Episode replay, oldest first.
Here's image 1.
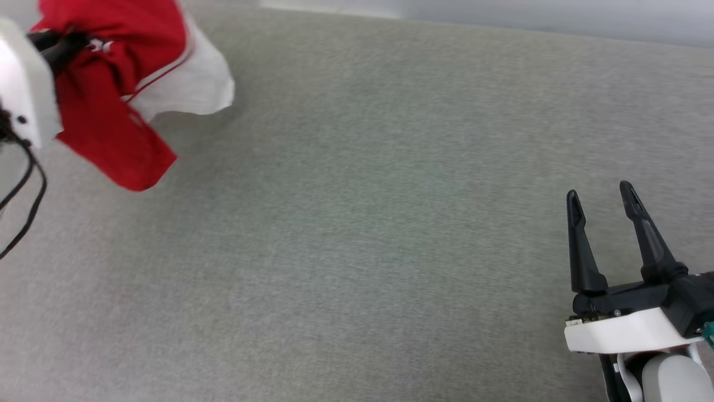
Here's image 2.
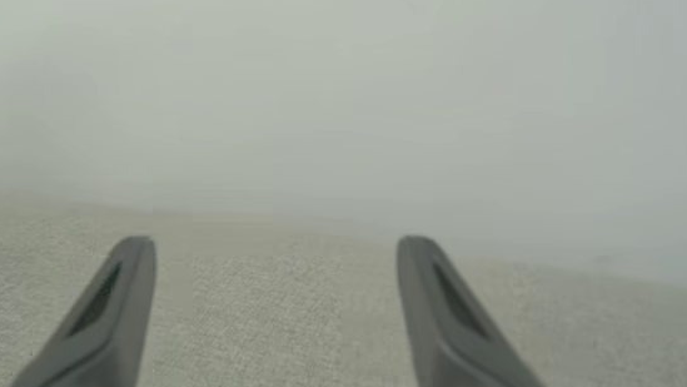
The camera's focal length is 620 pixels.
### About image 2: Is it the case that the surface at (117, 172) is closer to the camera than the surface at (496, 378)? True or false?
False.

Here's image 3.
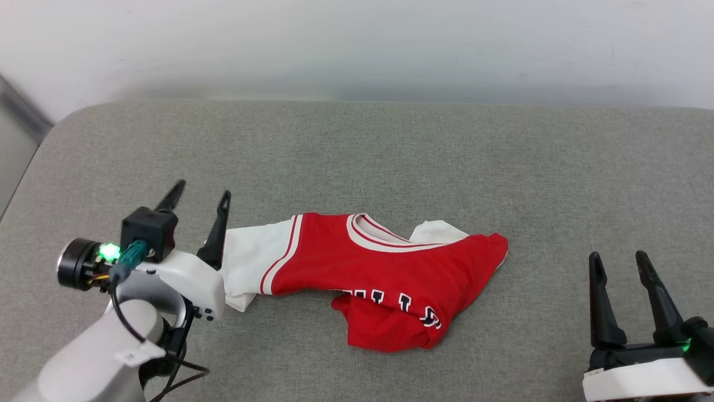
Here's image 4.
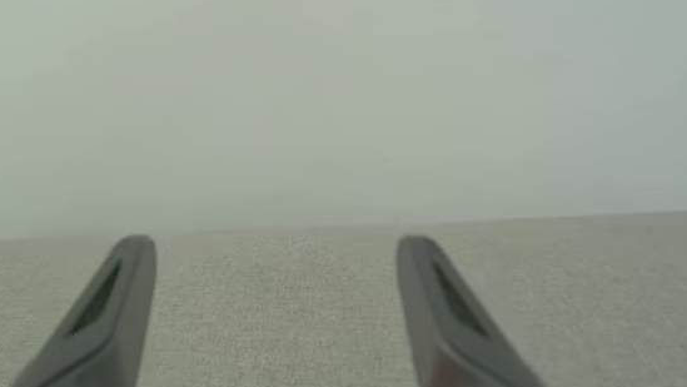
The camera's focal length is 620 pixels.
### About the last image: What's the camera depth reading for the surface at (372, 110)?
It's roughly 621 millimeters from the lens.

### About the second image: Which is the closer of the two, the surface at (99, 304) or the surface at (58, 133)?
The surface at (99, 304) is closest.

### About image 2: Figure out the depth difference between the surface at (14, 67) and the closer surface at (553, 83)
by 133 millimeters

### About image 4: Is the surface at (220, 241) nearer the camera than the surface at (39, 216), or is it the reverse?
It's the surface at (220, 241).

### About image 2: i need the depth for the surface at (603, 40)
I'd estimate 484 millimeters.

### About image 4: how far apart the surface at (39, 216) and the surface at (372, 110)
Just about 405 millimeters.

